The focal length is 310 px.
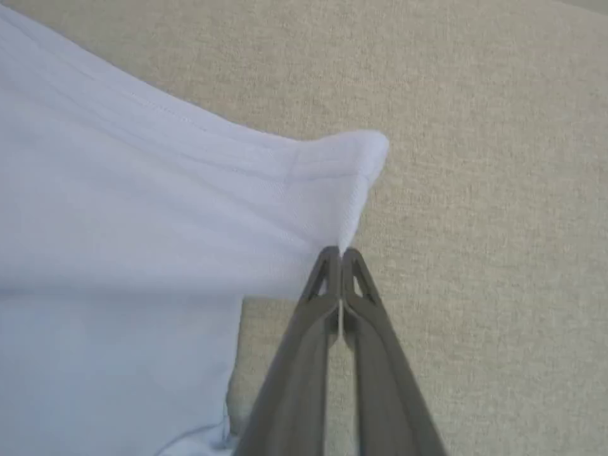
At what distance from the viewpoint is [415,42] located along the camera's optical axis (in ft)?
0.702

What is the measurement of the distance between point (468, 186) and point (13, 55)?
0.297 m

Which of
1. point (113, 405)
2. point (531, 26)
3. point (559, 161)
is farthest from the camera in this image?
point (531, 26)

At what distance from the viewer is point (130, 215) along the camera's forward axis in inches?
6.99

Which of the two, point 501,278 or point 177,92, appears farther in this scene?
point 177,92

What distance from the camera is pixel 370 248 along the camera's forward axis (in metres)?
0.182

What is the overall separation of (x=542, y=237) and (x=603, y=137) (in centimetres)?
9.1

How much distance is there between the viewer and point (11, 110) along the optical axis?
0.189 meters

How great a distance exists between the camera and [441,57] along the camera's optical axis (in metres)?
0.210

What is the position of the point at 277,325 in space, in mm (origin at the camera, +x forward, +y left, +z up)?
(174, 14, -54)

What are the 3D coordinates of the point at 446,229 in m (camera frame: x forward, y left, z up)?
(0.182, -0.086, -0.001)

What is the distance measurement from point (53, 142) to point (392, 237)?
0.203 meters

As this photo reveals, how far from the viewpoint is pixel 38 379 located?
0.169 metres

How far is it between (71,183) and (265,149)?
10.9cm

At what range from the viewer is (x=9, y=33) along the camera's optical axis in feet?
0.669

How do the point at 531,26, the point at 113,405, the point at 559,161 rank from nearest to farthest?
the point at 113,405, the point at 559,161, the point at 531,26

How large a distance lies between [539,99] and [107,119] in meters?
0.278

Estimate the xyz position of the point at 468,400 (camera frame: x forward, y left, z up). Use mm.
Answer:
(170, -94, -99)

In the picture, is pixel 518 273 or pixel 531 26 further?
pixel 531 26

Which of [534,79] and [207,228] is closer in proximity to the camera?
[207,228]

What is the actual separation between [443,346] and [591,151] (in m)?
0.166

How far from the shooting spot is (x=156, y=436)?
163mm

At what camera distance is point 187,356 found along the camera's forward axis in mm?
170
